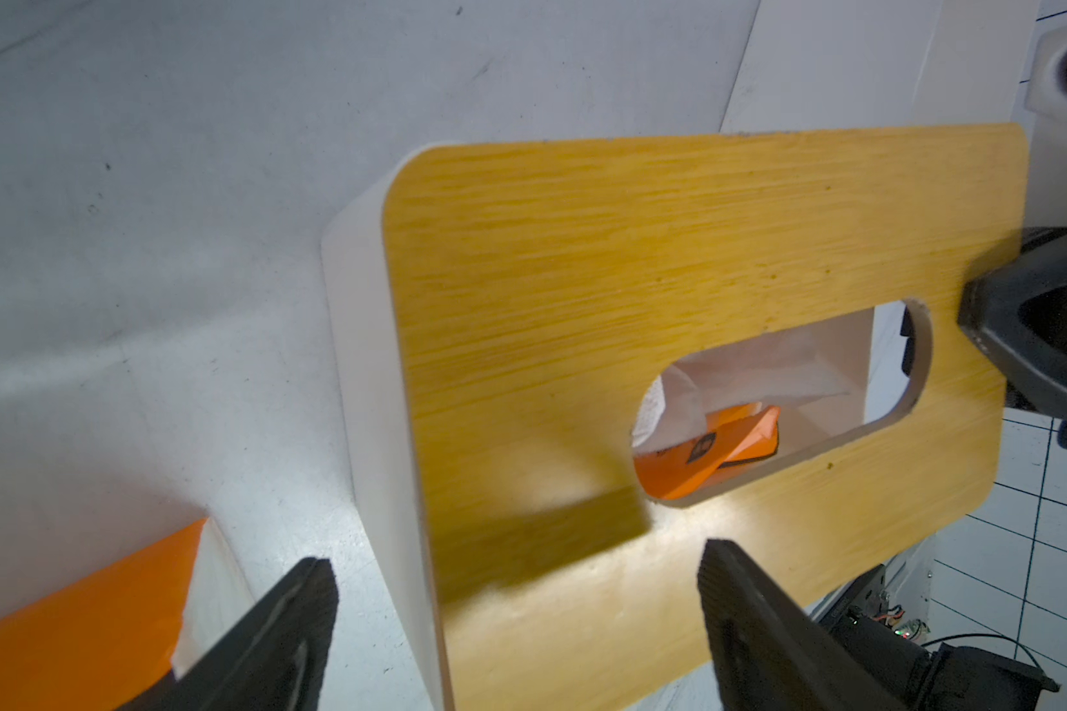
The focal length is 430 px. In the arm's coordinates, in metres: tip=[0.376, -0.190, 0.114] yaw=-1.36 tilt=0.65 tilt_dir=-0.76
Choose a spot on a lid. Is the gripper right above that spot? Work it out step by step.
Lid: pixel (655, 239)
Going straight down, the gripper lands at: (493, 571)
Offset right in the image: about 0.029 m
Offset up in the image: about 0.066 m
Image right, in the arm's axes = (cos(yaw), sin(yaw)) = (cos(-1.36), sin(-1.36)) = (0.209, -0.978)
Image up, in the arm's axes = (-sin(yaw), cos(yaw)) = (0.978, 0.209)
Move = offset right * image right + offset up * image up = 0.029 * (0.209, -0.978) + 0.066 * (0.978, 0.209) = (0.071, -0.015) m
Target = tip + move = (0.376, -0.190) + (0.071, -0.015) = (0.447, -0.205) m
Distance to move = sqrt(0.071^2 + (-0.015)^2) = 0.073 m
Lined up (within 0.02 m)? 0.073 >= 0.02, so no
